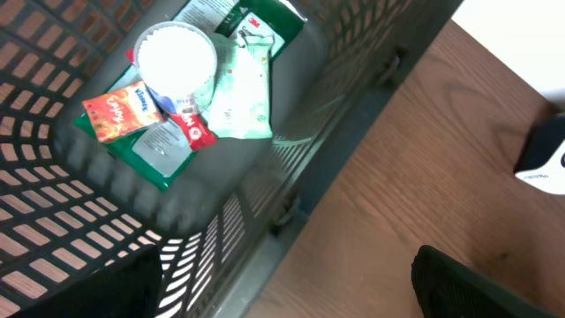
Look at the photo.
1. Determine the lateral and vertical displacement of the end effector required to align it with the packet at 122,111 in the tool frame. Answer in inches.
Aligning the claw with the packet at 122,111 in gripper coordinates takes 7.5 inches left and 1.0 inches down.
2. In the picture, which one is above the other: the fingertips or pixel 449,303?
In the picture, the fingertips are above pixel 449,303.
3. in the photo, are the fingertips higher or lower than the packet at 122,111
The fingertips are lower in the photo.
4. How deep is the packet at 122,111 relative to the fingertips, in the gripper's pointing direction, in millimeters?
Ignoring sideways offset, the packet at 122,111 is ahead of the fingertips along the approach axis by 254 millimeters.
